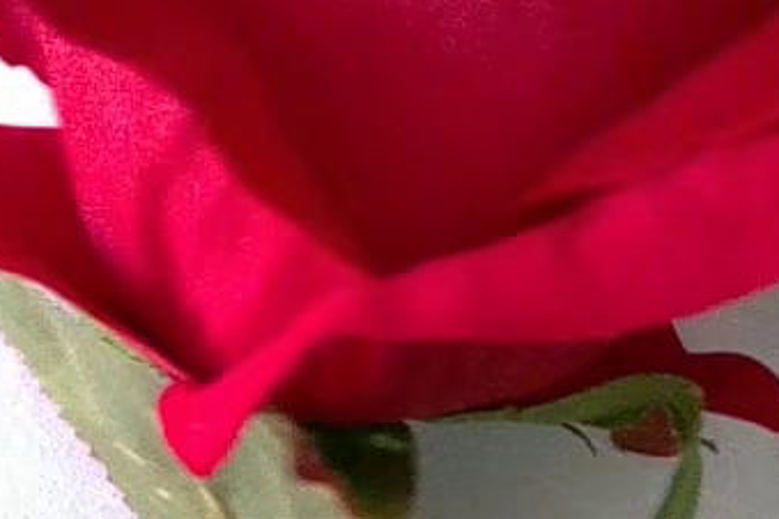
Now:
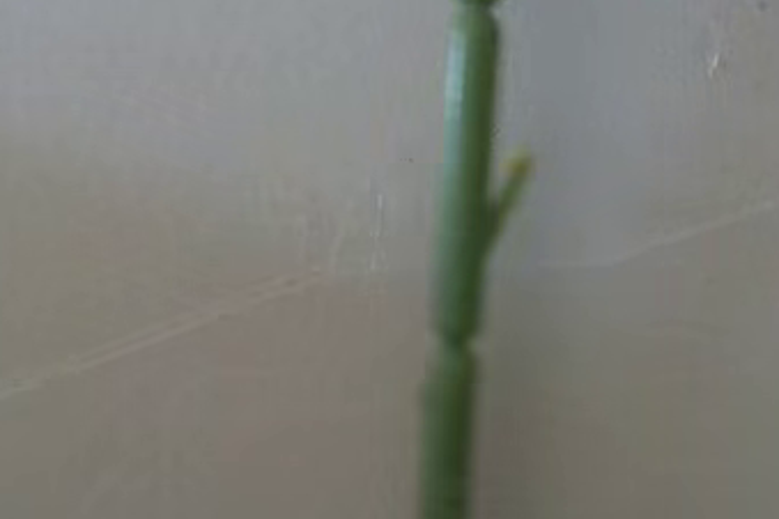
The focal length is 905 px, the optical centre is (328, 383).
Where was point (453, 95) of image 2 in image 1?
out of view
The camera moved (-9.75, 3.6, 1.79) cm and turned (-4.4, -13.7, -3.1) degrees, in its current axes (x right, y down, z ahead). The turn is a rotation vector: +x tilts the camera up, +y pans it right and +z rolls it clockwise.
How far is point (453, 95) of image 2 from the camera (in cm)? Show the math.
Same point in image 1: out of view, so can't triangulate
Depth ≈ 10.5 cm
